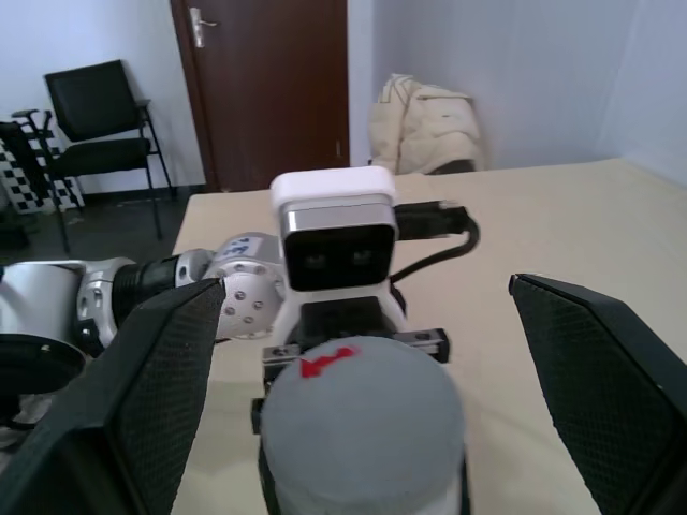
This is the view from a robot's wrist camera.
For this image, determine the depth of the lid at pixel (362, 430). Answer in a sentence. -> It's 92 mm away.
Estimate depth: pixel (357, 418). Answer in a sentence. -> Its depth is about 94 mm.
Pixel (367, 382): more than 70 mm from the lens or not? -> yes
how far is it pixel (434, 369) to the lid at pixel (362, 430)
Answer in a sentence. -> It comes to 25 mm.
